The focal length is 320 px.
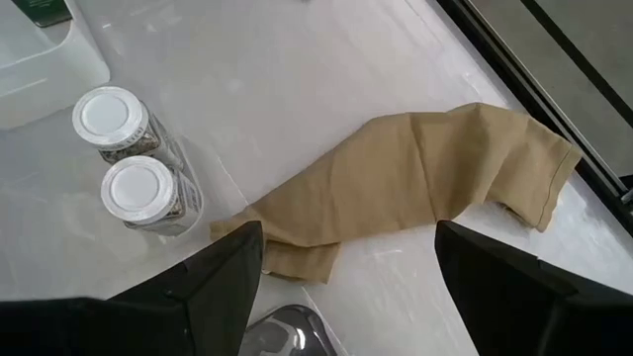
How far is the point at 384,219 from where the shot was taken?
330mm

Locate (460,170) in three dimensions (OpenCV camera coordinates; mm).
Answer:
(149, -10, 342)

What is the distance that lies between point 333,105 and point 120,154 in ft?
0.722

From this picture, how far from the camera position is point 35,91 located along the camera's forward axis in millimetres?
289

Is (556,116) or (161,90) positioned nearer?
(161,90)

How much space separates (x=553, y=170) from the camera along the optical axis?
1.186 ft

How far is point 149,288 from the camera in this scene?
0.203ft

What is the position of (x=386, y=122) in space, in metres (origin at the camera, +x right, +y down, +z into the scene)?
(0.074, -0.064, 0.360)

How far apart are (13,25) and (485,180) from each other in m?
0.523

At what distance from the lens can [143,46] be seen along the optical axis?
0.357 m

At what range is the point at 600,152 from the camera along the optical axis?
138.4 centimetres

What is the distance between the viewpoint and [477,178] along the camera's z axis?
328 mm

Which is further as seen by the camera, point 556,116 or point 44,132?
point 556,116

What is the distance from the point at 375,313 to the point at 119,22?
1.389 ft

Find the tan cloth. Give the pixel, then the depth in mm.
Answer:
(415, 183), 345 mm

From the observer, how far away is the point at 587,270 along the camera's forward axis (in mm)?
354

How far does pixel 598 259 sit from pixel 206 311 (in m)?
0.452
